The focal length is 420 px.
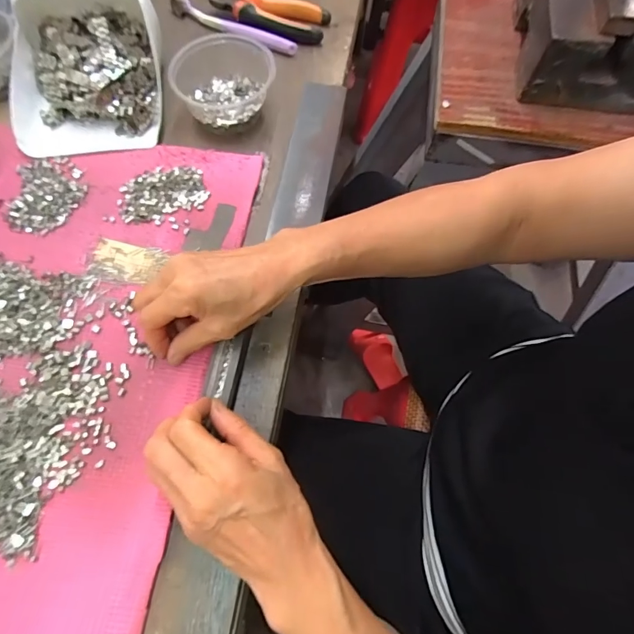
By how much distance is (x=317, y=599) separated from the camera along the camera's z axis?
9.85 inches

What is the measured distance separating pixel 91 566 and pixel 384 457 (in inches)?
13.37

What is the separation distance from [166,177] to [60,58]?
17.9cm

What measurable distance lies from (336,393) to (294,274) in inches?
31.12

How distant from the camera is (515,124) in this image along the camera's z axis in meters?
0.53

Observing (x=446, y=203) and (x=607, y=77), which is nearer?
(x=446, y=203)

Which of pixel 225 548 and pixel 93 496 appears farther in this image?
pixel 93 496

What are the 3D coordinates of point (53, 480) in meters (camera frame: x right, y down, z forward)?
(-0.199, 0.123, 0.297)

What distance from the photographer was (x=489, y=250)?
1.236ft

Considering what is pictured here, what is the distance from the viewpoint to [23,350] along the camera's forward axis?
13.12 inches

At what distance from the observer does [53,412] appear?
0.31 meters

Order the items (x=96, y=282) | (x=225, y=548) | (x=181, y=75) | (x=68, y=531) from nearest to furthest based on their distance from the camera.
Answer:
1. (x=225, y=548)
2. (x=68, y=531)
3. (x=96, y=282)
4. (x=181, y=75)

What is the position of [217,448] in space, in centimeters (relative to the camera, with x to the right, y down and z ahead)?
(-6.2, 8.1, 25.4)

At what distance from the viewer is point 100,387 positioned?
32.8cm

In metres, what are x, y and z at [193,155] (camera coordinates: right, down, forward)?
(-0.129, -0.167, 0.425)

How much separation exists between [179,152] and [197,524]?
0.35 m

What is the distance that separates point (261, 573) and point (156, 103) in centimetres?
44.8

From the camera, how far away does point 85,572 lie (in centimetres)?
28.0

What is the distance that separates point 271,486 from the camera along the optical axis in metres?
0.26

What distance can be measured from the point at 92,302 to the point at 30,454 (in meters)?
0.13

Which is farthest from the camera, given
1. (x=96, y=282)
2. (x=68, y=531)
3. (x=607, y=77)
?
(x=607, y=77)

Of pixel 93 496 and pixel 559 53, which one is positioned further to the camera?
pixel 559 53

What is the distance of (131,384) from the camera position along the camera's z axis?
1.090 ft
